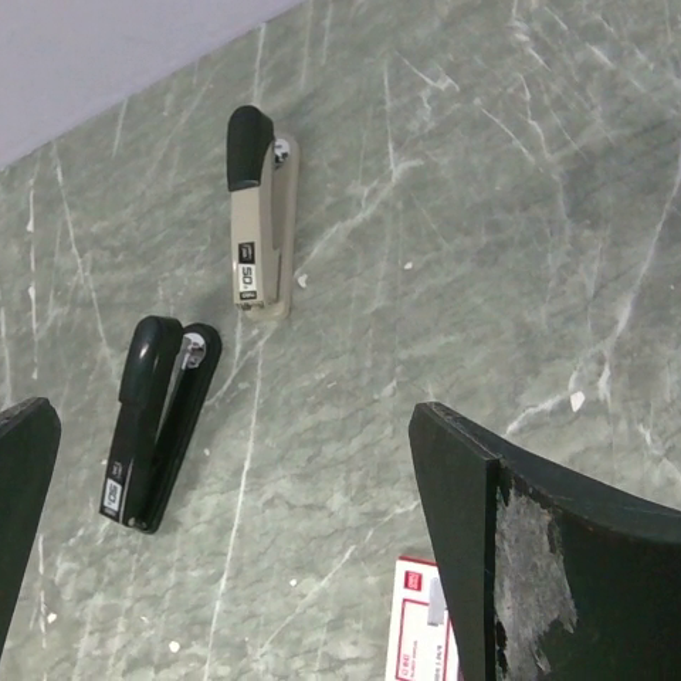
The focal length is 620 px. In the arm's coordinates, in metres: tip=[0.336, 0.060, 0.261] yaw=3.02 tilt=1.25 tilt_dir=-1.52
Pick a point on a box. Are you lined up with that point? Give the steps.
Box: at (423, 651)
Spot straight below the gripper: (440, 499)
Gap right in the picture ≈ -0.014 m
Gap up in the picture ≈ -0.081 m
Picture right, in the arm's axes = (cos(yaw), sin(yaw)) = (cos(3.02), sin(3.02)) = (-0.993, 0.121)
Picture up, in the arm's axes = (-sin(yaw), cos(yaw)) = (-0.121, -0.993)
Move = gap right × picture right + gap up × picture up = -0.014 × (-0.993, 0.121) + (-0.081) × (-0.121, -0.993) = (0.024, 0.079) m
New position = tip + move = (0.336, 0.060) + (0.024, 0.079) = (0.360, 0.139) m
Distance to move = √(0.024² + 0.079²) = 0.083 m
Lined up (within 0.02 m)? 0.083 ≥ 0.02, so no
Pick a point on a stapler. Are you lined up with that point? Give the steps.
Stapler: at (172, 351)
Spot straight below the gripper: (440, 499)
Gap right in the picture ≈ -0.162 m
Gap up in the picture ≈ 0.101 m
Picture right, in the arm's axes = (cos(yaw), sin(yaw)) = (cos(3.02), sin(3.02)) = (-0.993, 0.121)
Picture up, in the arm's axes = (-sin(yaw), cos(yaw)) = (-0.121, -0.993)
Move = gap right × picture right + gap up × picture up = -0.162 × (-0.993, 0.121) + 0.101 × (-0.121, -0.993) = (0.149, -0.120) m
New position = tip + move = (0.336, 0.060) + (0.149, -0.120) = (0.485, -0.060) m
Distance to move = √(0.149² + (-0.120)²) = 0.191 m
Lined up (within 0.02 m)? 0.191 ≥ 0.02, so no
